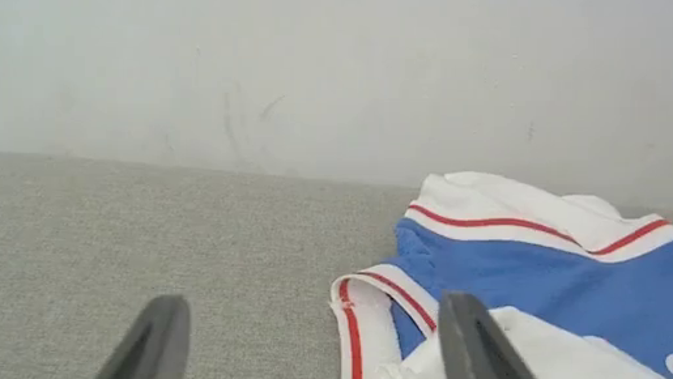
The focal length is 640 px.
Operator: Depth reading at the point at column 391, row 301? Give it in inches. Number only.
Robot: 12.0
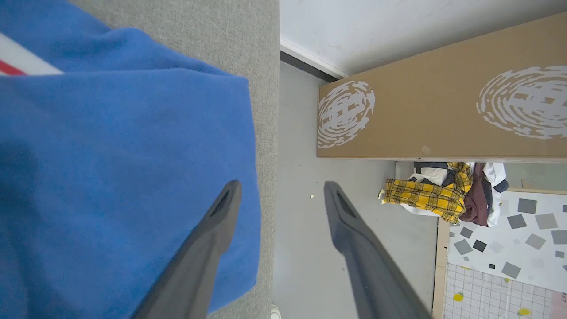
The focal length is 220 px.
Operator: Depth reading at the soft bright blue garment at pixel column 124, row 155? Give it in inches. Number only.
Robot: 4.9
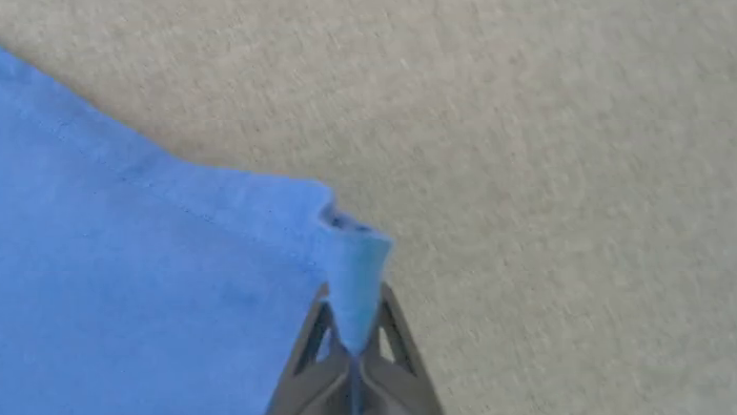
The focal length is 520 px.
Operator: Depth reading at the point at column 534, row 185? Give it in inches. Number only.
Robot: 6.5
